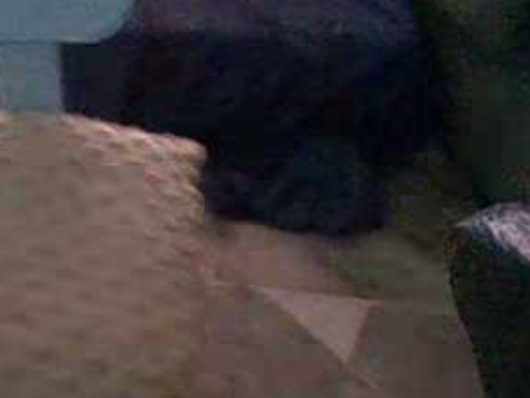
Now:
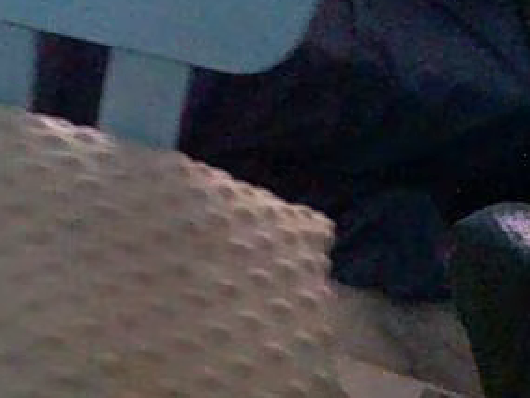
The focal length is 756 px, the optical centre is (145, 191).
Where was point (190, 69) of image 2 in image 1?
[56, 47]
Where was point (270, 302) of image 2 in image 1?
[140, 201]
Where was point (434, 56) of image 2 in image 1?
[316, 16]
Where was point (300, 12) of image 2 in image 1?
out of view
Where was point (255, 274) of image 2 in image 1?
[127, 184]
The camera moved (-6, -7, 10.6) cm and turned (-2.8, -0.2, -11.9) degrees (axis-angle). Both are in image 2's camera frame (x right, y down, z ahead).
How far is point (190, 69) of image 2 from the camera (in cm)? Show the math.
In image 1: (56, 47)
Lens distortion: small
Corrected for the turn = (56, 47) rotated by (2.8, 0.2, 11.9) degrees = (93, -7)
Disparity in x = 93 − 190 = -97 px
Pixels from centre = 93 − 145 = -52 px
Depth = (focal length × move right − pixels from centre × move ahead) / disparity = (756 × (-6) − (-52) × 10.6) / (-97) = (-4536 − (-551.2)) / (-97) = -3984.8 / (-97) = 41.1 cm
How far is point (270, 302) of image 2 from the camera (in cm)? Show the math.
In image 1: (140, 201)
Lens distortion: small
Corrected for the turn = (140, 201) rotated by (2.8, 0.2, 11.9) degrees = (144, 163)
Disparity in y = 163 − 302 = -139 px
Pixels from centre = 163 − 191 = -28 px
Depth = (focal length × move down − pixels from centre × move ahead) / disparity = (756 × (-7) − (-28) × 10.6) / (-139) = (-5292 − (-296.8)) / (-139) = -4995.2 / (-139) = 35.9 cm
